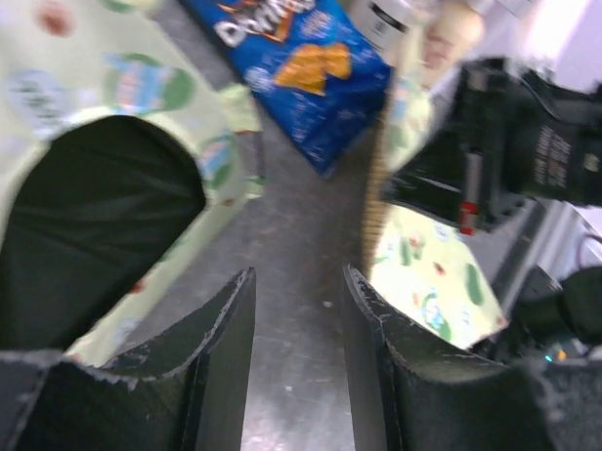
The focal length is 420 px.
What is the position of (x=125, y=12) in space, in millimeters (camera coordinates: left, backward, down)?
(97, -232, -118)

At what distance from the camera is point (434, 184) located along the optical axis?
0.938ft

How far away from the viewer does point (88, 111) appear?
0.249m

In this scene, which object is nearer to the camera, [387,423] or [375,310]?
[387,423]

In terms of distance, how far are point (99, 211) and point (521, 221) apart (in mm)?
620

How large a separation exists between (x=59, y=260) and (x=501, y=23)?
2.301 ft

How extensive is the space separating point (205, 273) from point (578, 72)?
63.3 centimetres

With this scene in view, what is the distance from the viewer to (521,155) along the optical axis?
0.747ft

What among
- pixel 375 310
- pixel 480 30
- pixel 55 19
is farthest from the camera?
pixel 480 30

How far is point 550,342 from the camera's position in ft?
1.744

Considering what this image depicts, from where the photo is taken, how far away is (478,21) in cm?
60.4

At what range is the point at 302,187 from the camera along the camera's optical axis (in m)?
0.510

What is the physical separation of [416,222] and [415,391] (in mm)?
322

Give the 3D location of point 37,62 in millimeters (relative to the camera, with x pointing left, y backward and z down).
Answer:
(136, -217, -84)

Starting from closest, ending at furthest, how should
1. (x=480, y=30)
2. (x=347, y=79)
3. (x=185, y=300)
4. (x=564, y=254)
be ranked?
(x=185, y=300) → (x=347, y=79) → (x=480, y=30) → (x=564, y=254)

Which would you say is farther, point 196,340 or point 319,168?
point 319,168

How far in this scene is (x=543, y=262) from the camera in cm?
65.3

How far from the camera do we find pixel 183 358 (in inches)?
2.88

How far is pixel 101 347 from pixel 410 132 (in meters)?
0.290

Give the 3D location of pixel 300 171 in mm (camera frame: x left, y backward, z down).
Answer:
(0, -520, -67)

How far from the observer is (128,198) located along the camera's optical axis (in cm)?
40.8

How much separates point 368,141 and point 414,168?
31.5 cm

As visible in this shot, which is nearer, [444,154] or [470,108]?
[470,108]
